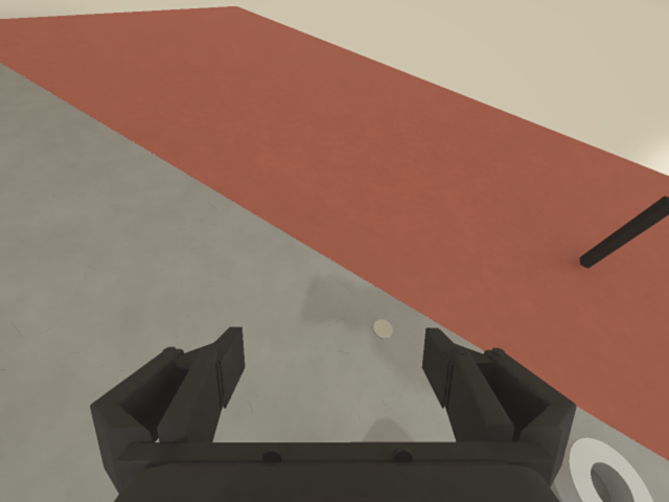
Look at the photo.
I'm wondering how far pixel (148, 205) is from the coin near (383, 328).
(A) 0.7 m (B) 0.3 m (C) 0.1 m
Answer: (B) 0.3 m
closer to camera: the coin near (383, 328) or pixel (400, 147)?
(A) pixel (400, 147) (B) the coin near (383, 328)
Answer: (B) the coin near (383, 328)
Which has the larger depth value, pixel (2, 389) or pixel (521, 288)?
(A) pixel (521, 288) (B) pixel (2, 389)
Answer: (A) pixel (521, 288)
the depth at pixel (382, 189)?
(A) 2.0 m (B) 1.4 m
Answer: (A) 2.0 m
Estimate the true distance between pixel (521, 288) and pixel (382, 189).
(A) 1.1 m (B) 5.7 m (C) 3.3 m (D) 1.9 m
Answer: (A) 1.1 m
What distance separates pixel (2, 389) from pixel (629, 328)?
(A) 2.4 m (B) 4.9 m (C) 10.0 m
Answer: (A) 2.4 m
